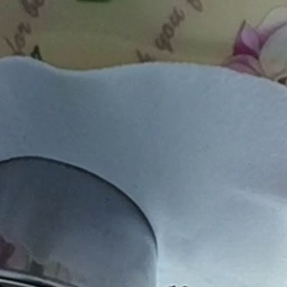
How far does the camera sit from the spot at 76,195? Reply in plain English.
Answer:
The spot at 76,195 appears at a camera distance of 93 millimetres.
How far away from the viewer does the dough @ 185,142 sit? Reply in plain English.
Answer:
The dough @ 185,142 appears at a camera distance of 90 millimetres.
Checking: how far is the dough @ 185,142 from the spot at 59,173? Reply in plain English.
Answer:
The straight-line distance between the dough @ 185,142 and the spot at 59,173 is 28 millimetres.
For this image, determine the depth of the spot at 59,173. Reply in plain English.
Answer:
The distance from the camera to the spot at 59,173 is 96 millimetres.
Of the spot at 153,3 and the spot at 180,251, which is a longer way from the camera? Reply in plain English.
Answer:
Of the spot at 153,3 and the spot at 180,251, the more distant from the viewpoint is the spot at 180,251.
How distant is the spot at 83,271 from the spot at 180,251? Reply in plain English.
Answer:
In the real scene, the spot at 180,251 and the spot at 83,271 are separated by 31 millimetres, point to point.
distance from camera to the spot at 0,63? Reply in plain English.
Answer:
The spot at 0,63 has a depth from the camera of 85 millimetres.
